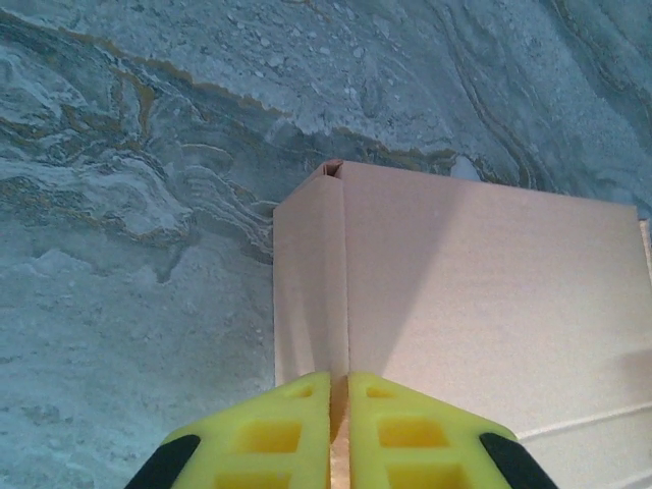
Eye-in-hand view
distance from camera to the surface at (x=300, y=98)?

0.147 metres

Which is nearer to the camera, would you say: the surface at (x=412, y=18) or the surface at (x=120, y=138)?

the surface at (x=120, y=138)

Find out if the surface at (x=466, y=384) is farther than 0.2 metres from the camera

no

What distance separates the surface at (x=341, y=187) from the camera?

0.093 metres

